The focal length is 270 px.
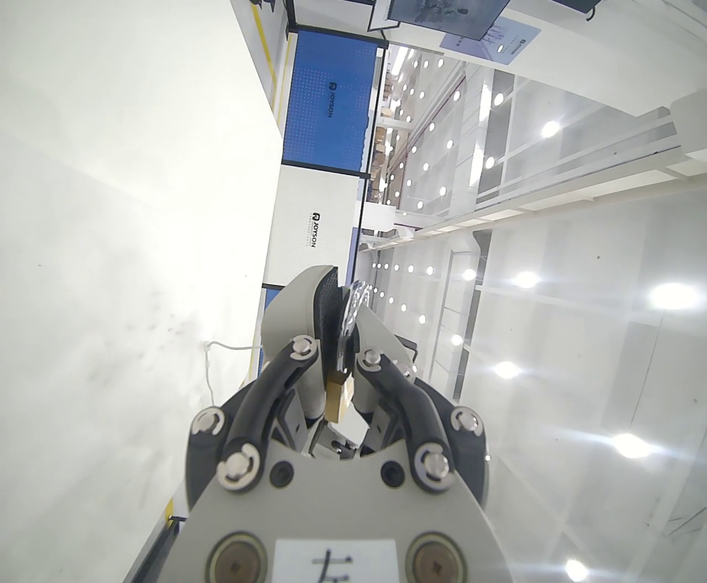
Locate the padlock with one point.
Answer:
(337, 401)

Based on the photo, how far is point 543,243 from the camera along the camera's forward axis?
20.891ft

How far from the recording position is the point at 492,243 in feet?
25.736

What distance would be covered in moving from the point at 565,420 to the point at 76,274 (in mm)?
7840

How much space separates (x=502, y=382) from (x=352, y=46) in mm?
7916

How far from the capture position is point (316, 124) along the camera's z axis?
112.52 inches

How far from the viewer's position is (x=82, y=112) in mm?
127

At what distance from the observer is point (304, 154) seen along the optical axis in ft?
9.551

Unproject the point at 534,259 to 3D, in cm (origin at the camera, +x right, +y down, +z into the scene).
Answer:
(484.4, -80.7, 653.2)

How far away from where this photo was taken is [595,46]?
2.150 m

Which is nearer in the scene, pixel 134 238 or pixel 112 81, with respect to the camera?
pixel 112 81

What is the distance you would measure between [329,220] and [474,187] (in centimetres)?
627.5

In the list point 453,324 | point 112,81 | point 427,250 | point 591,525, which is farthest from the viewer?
point 427,250

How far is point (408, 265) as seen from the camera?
1048.5cm

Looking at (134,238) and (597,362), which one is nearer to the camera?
(134,238)

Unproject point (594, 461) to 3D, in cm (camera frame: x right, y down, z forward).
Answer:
(504.3, 342.4, 485.5)

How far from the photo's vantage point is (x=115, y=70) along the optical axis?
0.461ft

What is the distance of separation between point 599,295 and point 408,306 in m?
5.992
